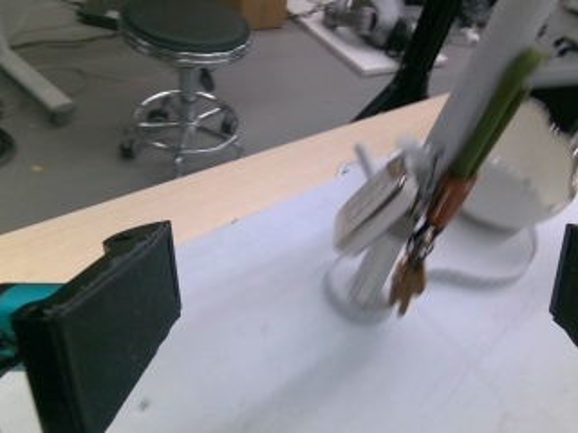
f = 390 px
Prompt: Depth-wise, which is further back, the bowl near (x=519, y=181) or the point at (x=195, y=202)?
Response: The point at (x=195, y=202)

Prompt: Depth-wise, which is further back, the point at (x=528, y=235) or the point at (x=206, y=285)?
Response: The point at (x=528, y=235)

Prompt: Depth-wise, which is further back, the point at (x=100, y=165) or the point at (x=490, y=361)?
Response: The point at (x=100, y=165)

Prompt: Depth-wise, which is further back, the point at (x=320, y=51) or the point at (x=138, y=208)?
Response: The point at (x=320, y=51)

Prompt: Distance between the point at (x=490, y=361) and the bowl near (x=519, y=181) please
Response: 14.2 cm

